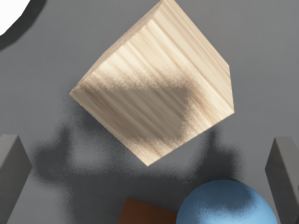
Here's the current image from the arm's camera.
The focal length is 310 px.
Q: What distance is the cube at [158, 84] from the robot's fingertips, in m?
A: 0.034 m.
